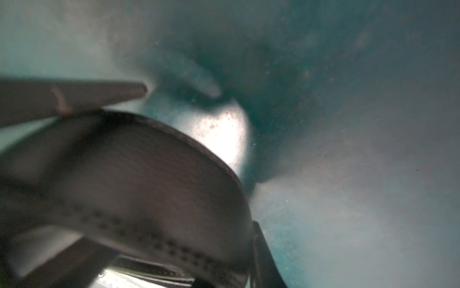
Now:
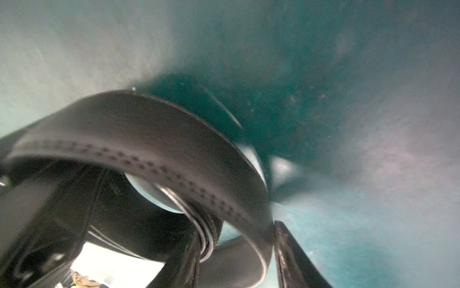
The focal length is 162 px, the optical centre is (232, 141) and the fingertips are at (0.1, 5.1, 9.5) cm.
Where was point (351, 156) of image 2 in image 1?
[330, 142]
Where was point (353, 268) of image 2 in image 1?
[294, 249]
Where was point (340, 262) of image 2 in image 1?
[285, 243]
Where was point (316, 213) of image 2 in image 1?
[284, 191]
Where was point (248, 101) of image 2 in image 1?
[267, 62]
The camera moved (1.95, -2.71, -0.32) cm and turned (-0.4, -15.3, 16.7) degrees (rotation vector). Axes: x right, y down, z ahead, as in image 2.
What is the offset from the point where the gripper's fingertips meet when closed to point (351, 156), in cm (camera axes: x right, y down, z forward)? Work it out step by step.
Same point in image 1: (330, 142)
Lens distortion: small
Corrected for the turn = (330, 142) rotated by (0.4, 15.3, -16.7) degrees = (397, 99)
Disparity in y = 99 − 156 = -57 px
Pixels from centre = 99 − 141 = -42 px
Depth = (focal length × move down − pixels from centre × move ahead) / disparity = (162 × (-2.71) − (-42) × (-0.32)) / (-57) = (-439.02 − 13.44) / (-57) = -452.46 / (-57) = 7.9 cm
Right of the camera = (x − centre x) × depth / focal length = (351 − 232) × 7.9 / 162 = 5.8 cm
Down from the camera = (y − centre y) × depth / focal length = (156 − 141) × 7.9 / 162 = 0.7 cm
From the fingertips = (right, down, depth) − fingertips = (5.8, 0.7, 7.9) − (0.1, 5.1, 9.5) = (5.7, -4.4, -1.6) cm
Would closing now pinch that exact spot? no
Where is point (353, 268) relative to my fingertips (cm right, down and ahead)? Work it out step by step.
Same point in image 1: (294, 249)
Lens distortion: small
Corrected for the turn = (294, 249) rotated by (0.4, 15.3, -16.7) degrees = (386, 234)
Disparity in y = 234 − 268 = -34 px
Pixels from centre = 234 − 141 = 93 px
Depth = (focal length × move down − pixels from centre × move ahead) / disparity = (162 × (-2.71) − 93 × (-0.32)) / (-34) = (-439.02 − (-29.76)) / (-34) = -409.26 / (-34) = 12.0 cm
Right of the camera ≈ 9.0 cm
Down from the camera ≈ 8.8 cm
From the fingertips = (right, down, depth) − fingertips = (9.0, 8.8, 12.0) − (0.1, 5.1, 9.5) = (8.9, 3.7, 2.5) cm
Would closing now pinch that exact spot? no
